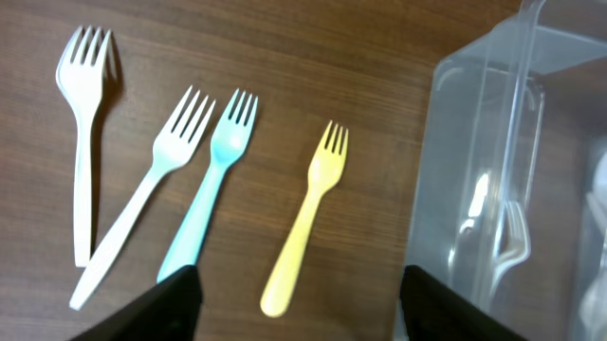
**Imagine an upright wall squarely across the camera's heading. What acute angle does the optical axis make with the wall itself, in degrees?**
11

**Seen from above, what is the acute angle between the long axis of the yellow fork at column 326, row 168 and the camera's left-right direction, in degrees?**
68

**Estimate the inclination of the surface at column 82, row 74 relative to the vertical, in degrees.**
87

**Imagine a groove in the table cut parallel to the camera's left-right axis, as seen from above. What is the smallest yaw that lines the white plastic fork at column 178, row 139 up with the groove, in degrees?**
58

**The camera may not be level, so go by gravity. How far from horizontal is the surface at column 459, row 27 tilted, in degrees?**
0

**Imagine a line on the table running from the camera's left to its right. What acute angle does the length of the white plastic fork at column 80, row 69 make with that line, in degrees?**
84

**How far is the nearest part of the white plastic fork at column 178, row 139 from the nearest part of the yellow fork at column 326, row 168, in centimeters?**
8

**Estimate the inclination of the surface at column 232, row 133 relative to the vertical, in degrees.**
85

